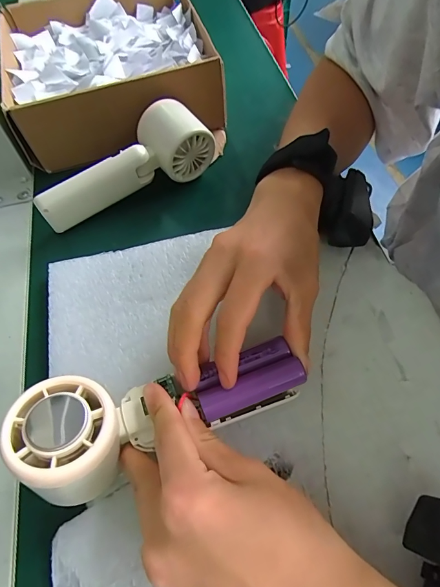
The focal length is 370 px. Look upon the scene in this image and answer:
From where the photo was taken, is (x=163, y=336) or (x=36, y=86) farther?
(x=36, y=86)

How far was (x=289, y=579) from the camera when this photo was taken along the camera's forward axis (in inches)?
5.46

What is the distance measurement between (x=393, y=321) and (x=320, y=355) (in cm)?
6.1

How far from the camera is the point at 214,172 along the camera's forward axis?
374 millimetres

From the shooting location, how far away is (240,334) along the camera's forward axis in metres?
0.205

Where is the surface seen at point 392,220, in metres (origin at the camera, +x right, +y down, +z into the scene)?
(0.176, -0.074, 0.380)

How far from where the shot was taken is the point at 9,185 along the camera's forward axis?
14.74 inches

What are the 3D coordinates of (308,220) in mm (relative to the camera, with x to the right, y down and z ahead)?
(61, -50, 256)

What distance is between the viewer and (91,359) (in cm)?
26.5

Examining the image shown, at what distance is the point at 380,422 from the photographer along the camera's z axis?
235mm

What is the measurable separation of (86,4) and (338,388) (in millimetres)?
512

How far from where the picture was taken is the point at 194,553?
142 mm

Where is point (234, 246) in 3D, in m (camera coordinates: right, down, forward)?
(0.008, -0.027, 0.215)

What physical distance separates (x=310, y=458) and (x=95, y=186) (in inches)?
10.69

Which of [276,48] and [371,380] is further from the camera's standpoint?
[276,48]

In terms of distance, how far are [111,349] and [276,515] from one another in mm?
165

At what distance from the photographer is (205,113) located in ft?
1.252

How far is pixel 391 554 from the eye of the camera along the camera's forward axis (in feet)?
0.643

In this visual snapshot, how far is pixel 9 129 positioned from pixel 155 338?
0.786 ft

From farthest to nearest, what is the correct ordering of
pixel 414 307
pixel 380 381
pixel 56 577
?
pixel 414 307, pixel 380 381, pixel 56 577

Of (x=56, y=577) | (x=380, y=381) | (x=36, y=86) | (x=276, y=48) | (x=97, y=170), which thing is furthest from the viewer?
(x=276, y=48)

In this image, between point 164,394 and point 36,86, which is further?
point 36,86

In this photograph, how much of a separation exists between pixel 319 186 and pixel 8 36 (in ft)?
1.334
